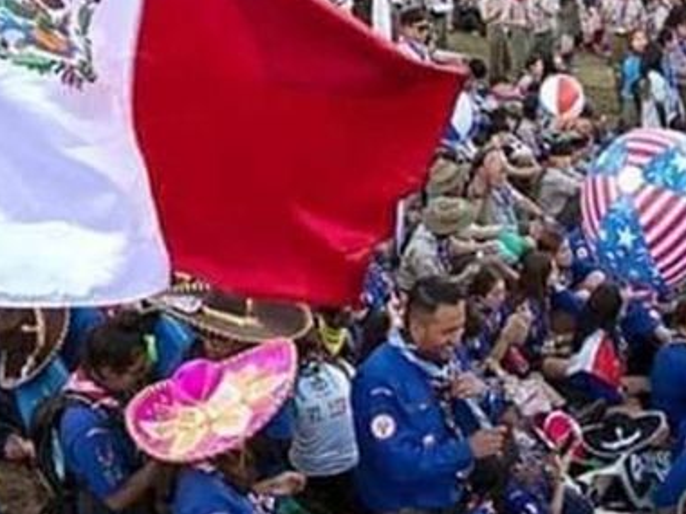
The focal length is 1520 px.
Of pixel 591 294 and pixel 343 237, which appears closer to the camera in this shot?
pixel 343 237

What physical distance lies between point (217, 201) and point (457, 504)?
240 centimetres

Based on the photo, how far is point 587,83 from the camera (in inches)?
797

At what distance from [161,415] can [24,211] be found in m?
1.08

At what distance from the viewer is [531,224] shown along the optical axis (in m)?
10.5

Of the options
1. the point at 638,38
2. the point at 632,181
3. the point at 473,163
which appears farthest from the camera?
the point at 638,38

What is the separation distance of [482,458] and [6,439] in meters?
2.74

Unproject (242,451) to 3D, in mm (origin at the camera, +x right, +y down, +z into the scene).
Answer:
(-315, 614, 4781)

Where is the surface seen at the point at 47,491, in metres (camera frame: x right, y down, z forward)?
(-1.42, 1.13, 7.25)

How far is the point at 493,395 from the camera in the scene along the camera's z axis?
263 inches

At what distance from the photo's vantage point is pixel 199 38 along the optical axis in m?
4.11

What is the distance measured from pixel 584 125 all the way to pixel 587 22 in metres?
8.39

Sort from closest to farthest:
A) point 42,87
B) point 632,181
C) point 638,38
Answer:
1. point 42,87
2. point 632,181
3. point 638,38

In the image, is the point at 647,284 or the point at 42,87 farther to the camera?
the point at 647,284

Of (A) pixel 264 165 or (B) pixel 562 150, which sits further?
(B) pixel 562 150

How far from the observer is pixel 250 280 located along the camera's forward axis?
423 cm

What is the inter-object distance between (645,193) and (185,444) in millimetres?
3107

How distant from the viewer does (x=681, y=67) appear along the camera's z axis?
18.6m

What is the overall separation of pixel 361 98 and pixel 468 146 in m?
7.96

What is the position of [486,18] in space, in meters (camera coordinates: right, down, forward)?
(1.84, -3.07, 20.03)

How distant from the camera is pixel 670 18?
21150 mm

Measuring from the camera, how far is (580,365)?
7.70m

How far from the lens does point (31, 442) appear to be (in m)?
6.85
